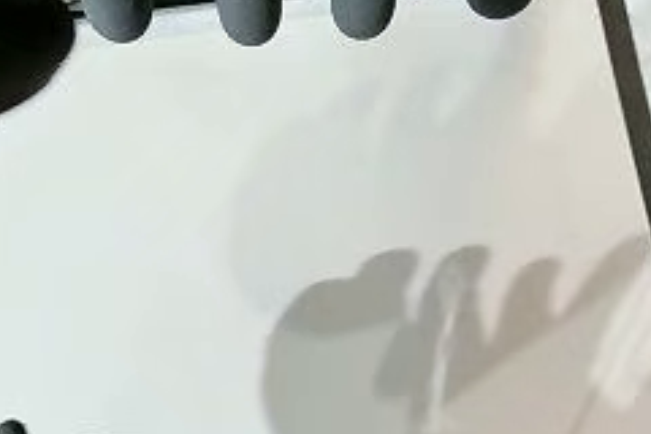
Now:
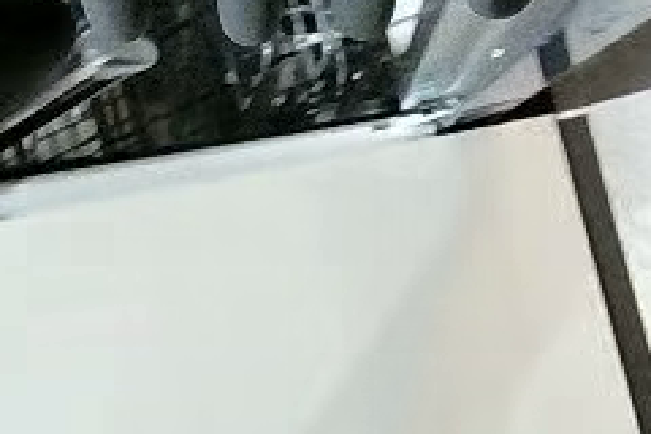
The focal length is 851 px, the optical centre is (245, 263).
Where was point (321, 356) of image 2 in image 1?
[358, 227]
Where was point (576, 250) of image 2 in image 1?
[611, 118]
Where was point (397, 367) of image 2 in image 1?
[434, 239]
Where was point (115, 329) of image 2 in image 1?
[147, 196]
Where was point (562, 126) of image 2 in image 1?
out of view
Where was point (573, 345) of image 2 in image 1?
[607, 218]
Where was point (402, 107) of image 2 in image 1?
out of view
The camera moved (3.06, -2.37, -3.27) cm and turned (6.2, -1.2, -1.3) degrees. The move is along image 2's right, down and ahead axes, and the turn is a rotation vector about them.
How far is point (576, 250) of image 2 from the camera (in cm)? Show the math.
In image 1: (611, 118)
Lens distortion: small
Without the rotation = (611, 118) rotated by (-6.2, 1.2, 1.3) degrees = (630, 219)
Shift in x = 630 - 576 = 54 px
Pixels from centre = 630 - 245 = 385 px
Depth = (focal length * move right - pixels from centre * move ahead) / shift = (851 * 3.06 - 385 * (-3.27)) / 54 = (2604.06 - (-1258.95)) / 54 = 3863.01 / 54 = 71.5 cm
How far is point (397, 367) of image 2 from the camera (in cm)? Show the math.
In image 1: (434, 239)
Lens distortion: small
Without the rotation = (434, 239) rotated by (-6.2, 1.2, 1.3) degrees = (453, 336)
Shift in x = 453 - 397 = 56 px
Pixels from centre = 453 - 245 = 208 px
Depth = (focal length * move right - pixels from centre * move ahead) / shift = (851 * 3.06 - 208 * (-3.27)) / 56 = (2604.06 - (-680.16)) / 56 = 3284.22 / 56 = 58.6 cm
